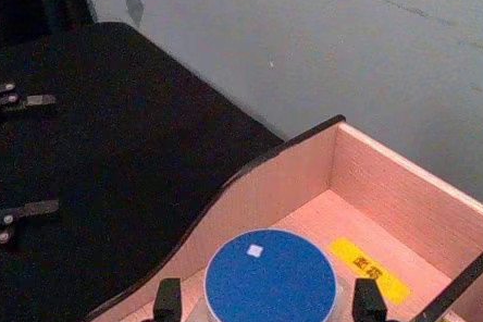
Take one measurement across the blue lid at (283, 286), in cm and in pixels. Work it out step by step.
Real size ~ 4.6 cm
Edges: (205, 286), (335, 286)
Size in the image = 335 - 205 = 130 px
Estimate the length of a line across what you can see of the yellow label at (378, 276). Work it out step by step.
Real size ~ 5.0 cm
Edges: (333, 241), (405, 298)
Size in the image = sqrt((405 - 333)**2 + (298 - 241)**2) = 92 px
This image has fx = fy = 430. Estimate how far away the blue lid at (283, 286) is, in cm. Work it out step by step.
Depth = focal length * real size / size in the image = 430 * 4.6 / 130 = 15.2 cm
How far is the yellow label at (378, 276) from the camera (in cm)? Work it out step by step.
Depth = focal length * real size / size in the image = 430 * 5.0 / 92 = 23.4 cm
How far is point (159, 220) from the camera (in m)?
0.387
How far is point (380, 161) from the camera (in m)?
0.239
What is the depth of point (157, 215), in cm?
39.1
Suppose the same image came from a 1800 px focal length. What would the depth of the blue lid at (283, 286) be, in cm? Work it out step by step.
Depth = focal length * real size / size in the image = 1800 * 4.6 / 130 = 63.7 cm
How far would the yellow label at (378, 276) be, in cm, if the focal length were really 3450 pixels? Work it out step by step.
Depth = focal length * real size / size in the image = 3450 * 5.0 / 92 = 187.5 cm
